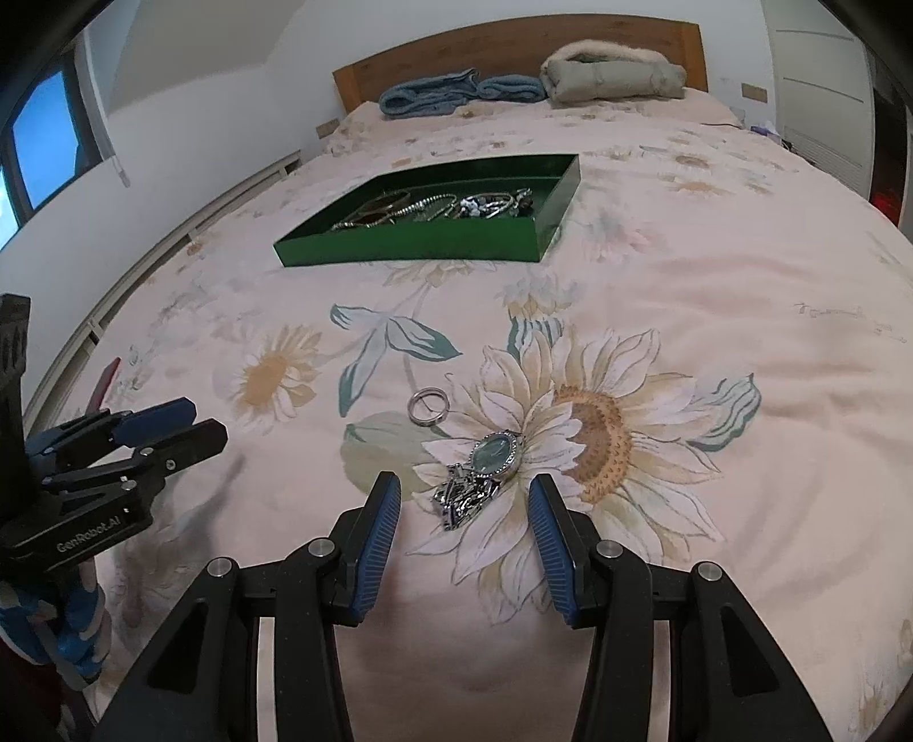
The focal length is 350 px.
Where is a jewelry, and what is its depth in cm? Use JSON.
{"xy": [426, 392], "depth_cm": 17.5}
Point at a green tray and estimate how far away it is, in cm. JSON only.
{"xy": [328, 248], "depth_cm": 30.4}
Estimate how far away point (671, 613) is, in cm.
6.1
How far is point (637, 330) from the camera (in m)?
0.166
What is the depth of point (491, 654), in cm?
9.2
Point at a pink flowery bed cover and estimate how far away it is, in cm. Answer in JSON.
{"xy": [702, 359], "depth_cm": 14.3}
